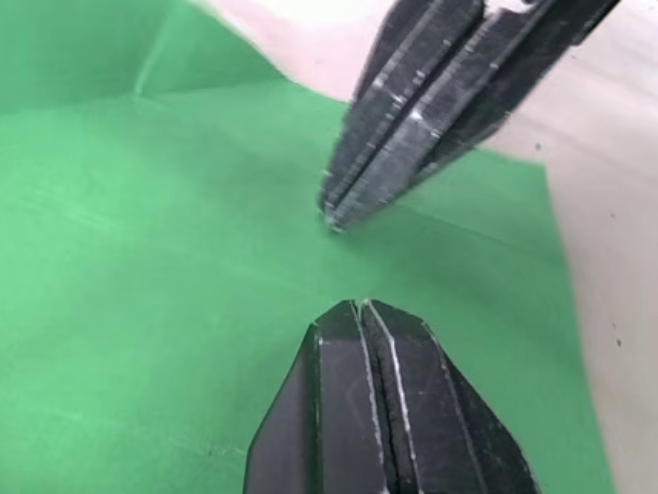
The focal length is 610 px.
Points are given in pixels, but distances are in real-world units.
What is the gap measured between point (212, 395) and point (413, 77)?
63 mm

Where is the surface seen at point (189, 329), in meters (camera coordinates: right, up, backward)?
(-0.023, -0.014, -0.099)

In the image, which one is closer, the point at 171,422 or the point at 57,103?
the point at 171,422

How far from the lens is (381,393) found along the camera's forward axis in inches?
2.65

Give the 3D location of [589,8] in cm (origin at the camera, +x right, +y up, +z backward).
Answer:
(4.2, 3.9, -10.1)

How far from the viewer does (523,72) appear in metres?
0.10

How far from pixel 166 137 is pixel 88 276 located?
3.9 cm

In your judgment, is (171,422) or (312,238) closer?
(171,422)

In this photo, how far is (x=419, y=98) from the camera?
10.6 cm

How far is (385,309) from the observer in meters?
0.08

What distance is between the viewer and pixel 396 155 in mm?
107

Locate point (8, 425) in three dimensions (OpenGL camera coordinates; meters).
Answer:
(-0.044, -0.024, -0.080)

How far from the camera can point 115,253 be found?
0.339 ft

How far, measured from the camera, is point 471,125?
104 mm

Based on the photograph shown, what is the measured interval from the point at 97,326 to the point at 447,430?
0.190 feet

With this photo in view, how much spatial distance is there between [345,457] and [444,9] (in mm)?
77

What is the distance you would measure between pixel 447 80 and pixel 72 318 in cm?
7.2

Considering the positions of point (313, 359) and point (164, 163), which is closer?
point (313, 359)

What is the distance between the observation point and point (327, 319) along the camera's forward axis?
0.256 ft

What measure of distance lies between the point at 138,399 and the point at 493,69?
0.08 m

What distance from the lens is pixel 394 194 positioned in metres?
0.11
